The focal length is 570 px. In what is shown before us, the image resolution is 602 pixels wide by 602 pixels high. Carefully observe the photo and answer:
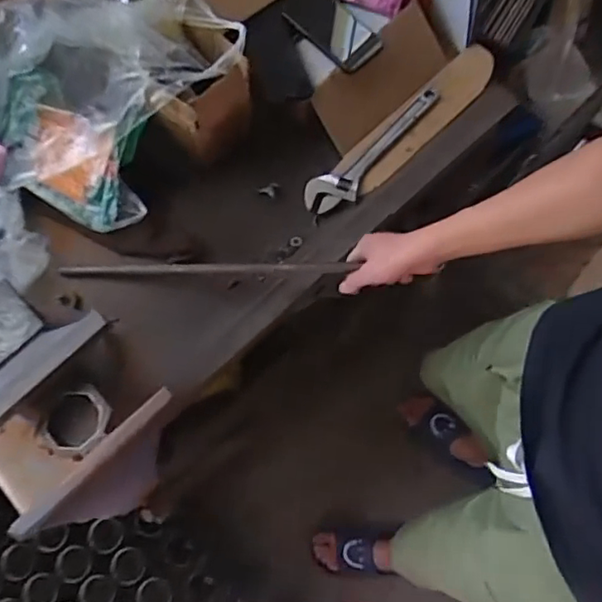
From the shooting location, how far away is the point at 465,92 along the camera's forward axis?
3.172ft

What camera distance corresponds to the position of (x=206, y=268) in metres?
0.811

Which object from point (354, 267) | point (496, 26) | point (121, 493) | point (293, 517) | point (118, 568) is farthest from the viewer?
point (496, 26)

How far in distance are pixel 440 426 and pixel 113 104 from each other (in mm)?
1091

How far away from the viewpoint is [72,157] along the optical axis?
81.0 centimetres

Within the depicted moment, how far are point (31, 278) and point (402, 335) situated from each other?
0.884 meters

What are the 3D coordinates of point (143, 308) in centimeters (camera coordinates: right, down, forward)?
(-23.2, 1.1, 84.0)

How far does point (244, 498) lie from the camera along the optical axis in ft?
4.512

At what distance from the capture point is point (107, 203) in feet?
2.717

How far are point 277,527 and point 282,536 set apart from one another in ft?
0.080

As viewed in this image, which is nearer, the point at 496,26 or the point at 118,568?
the point at 118,568

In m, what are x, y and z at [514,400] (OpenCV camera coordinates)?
(0.243, 0.112, 0.649)

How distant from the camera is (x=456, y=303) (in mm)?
1387

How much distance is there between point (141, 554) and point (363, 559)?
0.505 metres

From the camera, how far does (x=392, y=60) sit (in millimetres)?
948

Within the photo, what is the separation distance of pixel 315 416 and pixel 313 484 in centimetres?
16.7

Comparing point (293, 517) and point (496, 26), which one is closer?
point (293, 517)

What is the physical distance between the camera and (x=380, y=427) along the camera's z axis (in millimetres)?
1466

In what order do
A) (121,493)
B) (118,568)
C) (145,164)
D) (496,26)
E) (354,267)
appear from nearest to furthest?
(121,493) → (354,267) → (145,164) → (118,568) → (496,26)

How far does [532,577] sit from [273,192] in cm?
62.2

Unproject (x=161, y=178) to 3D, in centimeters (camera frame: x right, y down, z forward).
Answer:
(-22.2, -19.6, 90.6)

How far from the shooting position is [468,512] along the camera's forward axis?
0.765 metres

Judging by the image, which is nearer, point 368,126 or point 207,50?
point 207,50
